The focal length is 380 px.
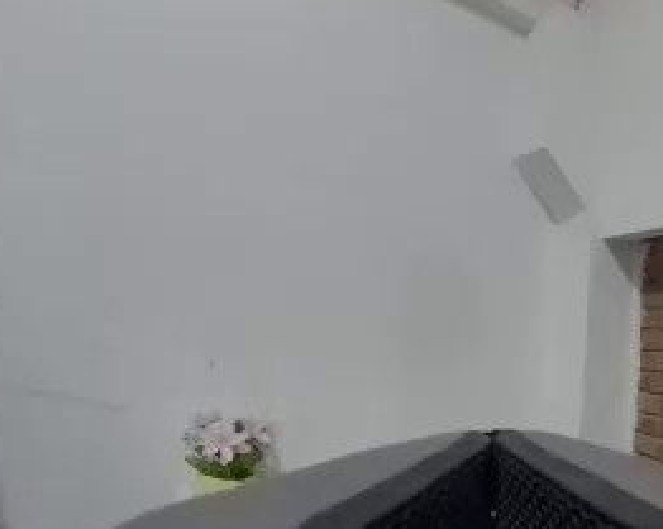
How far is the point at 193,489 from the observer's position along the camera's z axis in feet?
2.49

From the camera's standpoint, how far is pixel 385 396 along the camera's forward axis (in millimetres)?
918

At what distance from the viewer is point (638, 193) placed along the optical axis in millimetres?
746

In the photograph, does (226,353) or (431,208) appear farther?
(431,208)

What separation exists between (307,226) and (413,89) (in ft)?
1.61

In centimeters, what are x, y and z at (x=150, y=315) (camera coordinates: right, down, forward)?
(-39.6, 10.9, 87.3)

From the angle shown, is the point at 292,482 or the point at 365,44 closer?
the point at 292,482

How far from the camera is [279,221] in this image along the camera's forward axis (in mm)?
928

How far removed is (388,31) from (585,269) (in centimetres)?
90.4

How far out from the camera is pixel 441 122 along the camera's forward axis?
39.77 inches

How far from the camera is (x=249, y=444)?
74.3 cm

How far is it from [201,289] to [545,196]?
95.6 centimetres

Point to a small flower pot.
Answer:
[223,449]

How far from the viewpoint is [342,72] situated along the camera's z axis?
3.214ft

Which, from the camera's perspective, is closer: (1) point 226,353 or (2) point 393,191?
(1) point 226,353

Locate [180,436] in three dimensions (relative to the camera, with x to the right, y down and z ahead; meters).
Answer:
(-0.344, 0.367, 0.852)

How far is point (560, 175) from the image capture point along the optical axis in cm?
89.4

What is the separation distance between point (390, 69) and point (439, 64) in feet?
0.53
